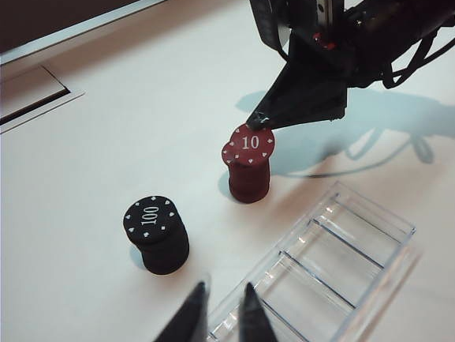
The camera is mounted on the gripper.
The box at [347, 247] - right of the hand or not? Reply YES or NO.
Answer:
YES
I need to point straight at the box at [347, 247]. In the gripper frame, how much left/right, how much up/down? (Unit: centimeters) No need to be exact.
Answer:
8 cm right / 14 cm down
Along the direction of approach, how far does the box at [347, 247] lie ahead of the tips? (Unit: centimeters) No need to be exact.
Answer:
16 cm
